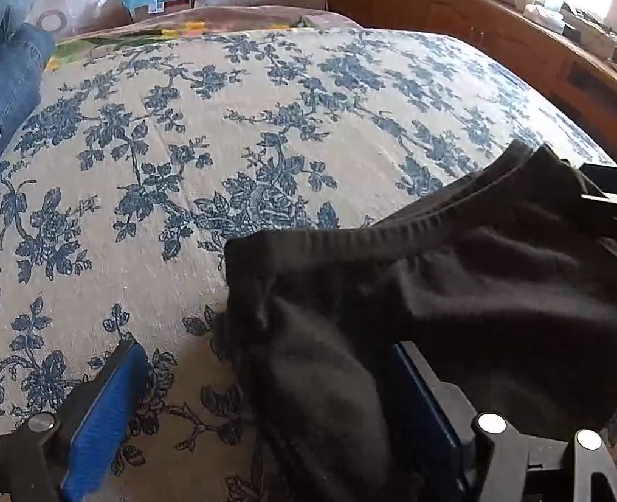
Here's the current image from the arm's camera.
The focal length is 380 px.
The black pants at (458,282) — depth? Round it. 14 centimeters
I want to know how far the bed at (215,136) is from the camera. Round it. 20 centimeters
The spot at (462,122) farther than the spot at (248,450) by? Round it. 15 centimeters
